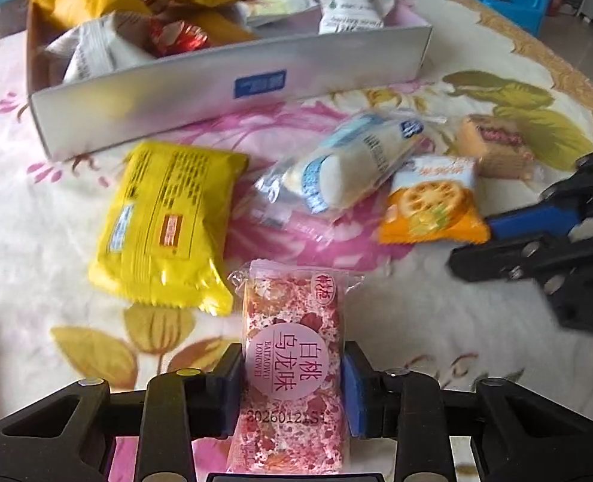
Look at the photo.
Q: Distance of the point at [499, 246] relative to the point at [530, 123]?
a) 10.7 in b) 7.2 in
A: b) 7.2 in
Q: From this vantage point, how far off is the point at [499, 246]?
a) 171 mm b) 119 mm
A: a) 171 mm
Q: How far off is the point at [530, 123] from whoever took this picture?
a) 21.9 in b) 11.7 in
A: b) 11.7 in
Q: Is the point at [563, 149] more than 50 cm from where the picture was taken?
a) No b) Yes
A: a) No
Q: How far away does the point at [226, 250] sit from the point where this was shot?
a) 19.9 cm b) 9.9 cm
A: a) 19.9 cm
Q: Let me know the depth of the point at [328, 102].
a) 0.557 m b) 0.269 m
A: b) 0.269 m
